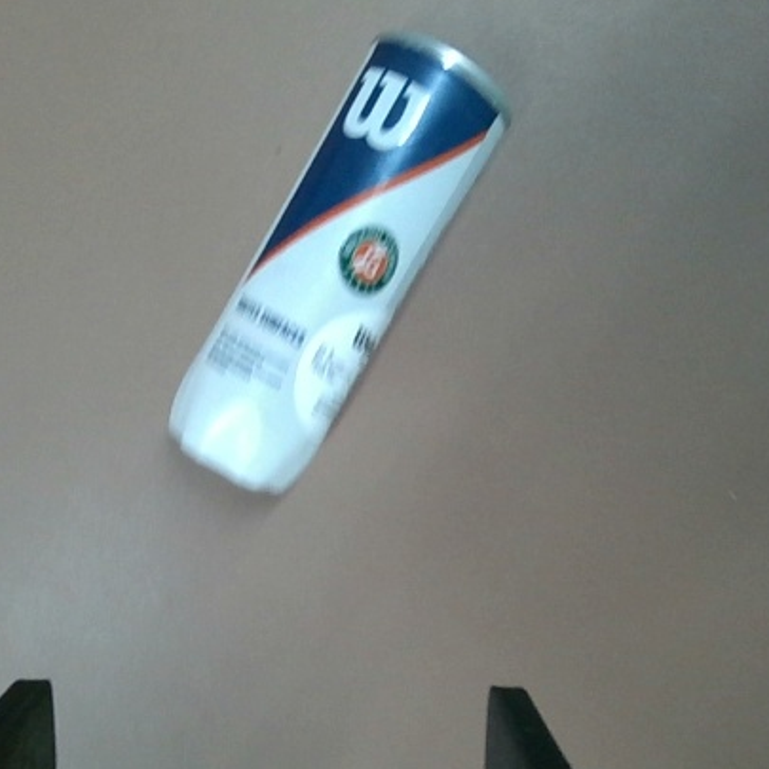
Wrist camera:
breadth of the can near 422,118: 2.7 inches.
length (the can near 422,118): 8.3 inches.
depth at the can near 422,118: 12.4 inches.
